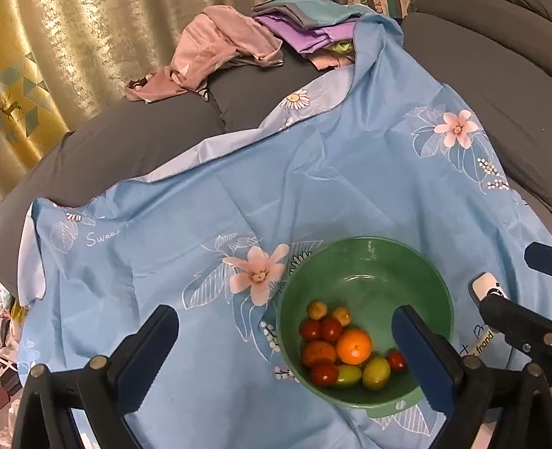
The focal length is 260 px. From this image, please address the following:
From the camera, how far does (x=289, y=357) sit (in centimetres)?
25.0

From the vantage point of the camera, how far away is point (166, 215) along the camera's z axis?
0.508 metres

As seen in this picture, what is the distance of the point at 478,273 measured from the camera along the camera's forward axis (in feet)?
1.067

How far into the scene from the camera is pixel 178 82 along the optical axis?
50.7 centimetres

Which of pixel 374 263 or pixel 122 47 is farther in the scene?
pixel 122 47

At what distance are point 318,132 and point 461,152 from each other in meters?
0.340

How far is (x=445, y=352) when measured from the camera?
6.4cm

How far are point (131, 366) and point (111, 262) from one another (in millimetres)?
467

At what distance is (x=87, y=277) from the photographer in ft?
1.384

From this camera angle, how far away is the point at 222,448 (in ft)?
0.782

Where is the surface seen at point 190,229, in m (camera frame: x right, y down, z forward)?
(-0.162, 0.009, 0.470)

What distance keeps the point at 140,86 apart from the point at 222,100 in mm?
223

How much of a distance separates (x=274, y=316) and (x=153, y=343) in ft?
0.849

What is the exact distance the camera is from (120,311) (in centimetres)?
35.2

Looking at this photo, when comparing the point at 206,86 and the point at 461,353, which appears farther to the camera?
the point at 206,86

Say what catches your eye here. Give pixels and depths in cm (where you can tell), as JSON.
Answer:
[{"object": "green bowl", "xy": [405, 254], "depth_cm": 29.6}, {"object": "grey sofa", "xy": [518, 86]}, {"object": "blue floral cloth", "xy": [329, 179], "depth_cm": 49.3}]

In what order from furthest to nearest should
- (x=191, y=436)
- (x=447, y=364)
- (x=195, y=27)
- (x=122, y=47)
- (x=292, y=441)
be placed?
(x=122, y=47), (x=195, y=27), (x=191, y=436), (x=292, y=441), (x=447, y=364)

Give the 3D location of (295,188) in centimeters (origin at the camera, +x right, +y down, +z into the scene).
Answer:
(3.5, -6.6, 46.3)
